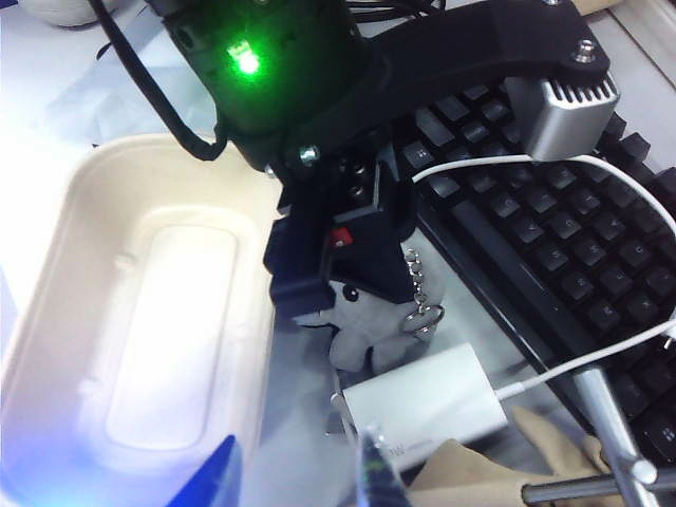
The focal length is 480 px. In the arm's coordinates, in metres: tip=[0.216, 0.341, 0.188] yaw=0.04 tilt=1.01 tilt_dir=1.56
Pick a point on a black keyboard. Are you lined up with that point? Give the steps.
Black keyboard: pixel (549, 244)
Where the gripper would land, going straight down: (302, 470)
Error right in the picture ≈ 0.128 m
Error up in the picture ≈ 0.114 m
Picture right, in the arm's axes = (cos(yaw), sin(yaw)) = (cos(0.04), sin(0.04)) = (0.999, 0.040)
Picture up, in the arm's axes = (-sin(yaw), cos(yaw)) = (-0.040, 0.999)
Move = error right × picture right + error up × picture up = 0.128 × (0.999, 0.040) + 0.114 × (-0.040, 0.999) = (0.123, 0.119) m
Goal = tip + move = (0.216, 0.341) + (0.123, 0.119) = (0.339, 0.460) m
Length of the move = √(0.123² + 0.119²) = 0.171 m
Lined up (within 0.02 m)? 0.171 ≥ 0.02, so no
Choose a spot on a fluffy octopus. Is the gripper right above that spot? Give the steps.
Fluffy octopus: pixel (373, 322)
Where the gripper would land, going straight down: (302, 470)
Error right in the picture ≈ 0.031 m
Error up in the picture ≈ 0.065 m
Picture right, in the arm's axes = (cos(yaw), sin(yaw)) = (cos(0.04), sin(0.04)) = (0.999, 0.040)
Picture up, in the arm's axes = (-sin(yaw), cos(yaw)) = (-0.040, 0.999)
Move = error right × picture right + error up × picture up = 0.031 × (0.999, 0.040) + 0.065 × (-0.040, 0.999) = (0.028, 0.066) m
Goal = tip + move = (0.216, 0.341) + (0.028, 0.066) = (0.244, 0.407) m
Length of the move = √(0.028² + 0.066²) = 0.072 m
Lined up (within 0.02 m)? 0.072 ≥ 0.02, so no
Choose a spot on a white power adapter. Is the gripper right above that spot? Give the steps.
White power adapter: pixel (423, 407)
Where the gripper would land, going straight down: (302, 470)
Error right in the picture ≈ 0.054 m
Error up in the picture ≈ 0.026 m
Picture right, in the arm's axes = (cos(yaw), sin(yaw)) = (cos(0.04), sin(0.04)) = (0.999, 0.040)
Picture up, in the arm's axes = (-sin(yaw), cos(yaw)) = (-0.040, 0.999)
Move = error right × picture right + error up × picture up = 0.054 × (0.999, 0.040) + 0.026 × (-0.040, 0.999) = (0.053, 0.028) m
Goal = tip + move = (0.216, 0.341) + (0.053, 0.028) = (0.269, 0.369) m
Length of the move = √(0.053² + 0.028²) = 0.060 m
Lined up (within 0.02 m)? 0.060 ≥ 0.02, so no
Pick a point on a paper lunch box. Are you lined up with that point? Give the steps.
Paper lunch box: pixel (75, 349)
Where the gripper would land, going straight down: (302, 470)
Error right in the picture ≈ -0.119 m
Error up in the picture ≈ 0.053 m
Picture right, in the arm's axes = (cos(yaw), sin(yaw)) = (cos(0.04), sin(0.04)) = (0.999, 0.040)
Picture up, in the arm's axes = (-sin(yaw), cos(yaw)) = (-0.040, 0.999)
Move = error right × picture right + error up × picture up = -0.119 × (0.999, 0.040) + 0.053 × (-0.040, 0.999) = (-0.121, 0.048) m
Goal = tip + move = (0.216, 0.341) + (-0.121, 0.048) = (0.095, 0.389) m
Length of the move = √((-0.121)² + 0.048²) = 0.130 m
Lined up (within 0.02 m)? 0.130 ≥ 0.02, so no
